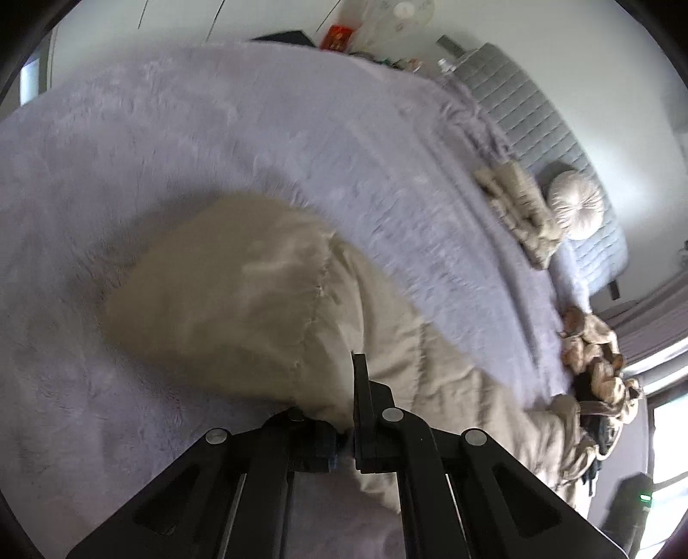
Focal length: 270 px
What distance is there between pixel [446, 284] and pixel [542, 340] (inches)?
12.6 in
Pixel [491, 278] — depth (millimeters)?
332 mm
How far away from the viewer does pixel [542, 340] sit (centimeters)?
39.4 cm
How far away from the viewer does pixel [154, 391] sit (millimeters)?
87 mm
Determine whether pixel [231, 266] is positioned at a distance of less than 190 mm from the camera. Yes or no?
yes
